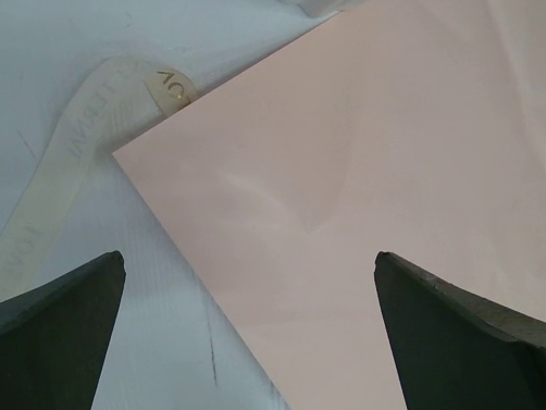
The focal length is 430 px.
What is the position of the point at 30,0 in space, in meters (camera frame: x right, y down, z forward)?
(-0.129, -0.109, 0.220)

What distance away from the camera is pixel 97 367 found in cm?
12.2

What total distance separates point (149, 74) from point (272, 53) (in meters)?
0.075

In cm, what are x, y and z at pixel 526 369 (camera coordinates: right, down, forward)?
(4.0, 2.6, 6.8)

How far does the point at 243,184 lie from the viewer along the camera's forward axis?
27.0cm

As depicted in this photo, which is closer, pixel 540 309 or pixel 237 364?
pixel 237 364

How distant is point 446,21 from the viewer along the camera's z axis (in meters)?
0.292

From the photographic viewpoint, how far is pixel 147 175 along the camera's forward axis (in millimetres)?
248

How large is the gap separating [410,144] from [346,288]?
0.362 feet

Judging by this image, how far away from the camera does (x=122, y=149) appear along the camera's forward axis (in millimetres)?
241

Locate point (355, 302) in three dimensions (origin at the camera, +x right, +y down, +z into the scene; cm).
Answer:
(5.9, 7.1, 31.0)

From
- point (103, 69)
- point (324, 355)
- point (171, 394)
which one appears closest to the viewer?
point (103, 69)

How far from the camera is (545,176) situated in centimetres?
34.0

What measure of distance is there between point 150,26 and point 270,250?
15.4cm

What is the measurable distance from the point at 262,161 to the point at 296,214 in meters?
0.043

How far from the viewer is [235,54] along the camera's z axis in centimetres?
25.6

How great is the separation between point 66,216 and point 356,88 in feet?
0.645

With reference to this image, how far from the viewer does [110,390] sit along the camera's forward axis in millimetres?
269

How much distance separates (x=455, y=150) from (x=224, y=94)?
17.1cm

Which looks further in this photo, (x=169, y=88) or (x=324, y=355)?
(x=324, y=355)

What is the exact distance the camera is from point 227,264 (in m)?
0.276

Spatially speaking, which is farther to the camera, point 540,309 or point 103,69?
point 540,309

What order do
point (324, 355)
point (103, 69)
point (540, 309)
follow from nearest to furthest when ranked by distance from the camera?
point (103, 69)
point (324, 355)
point (540, 309)
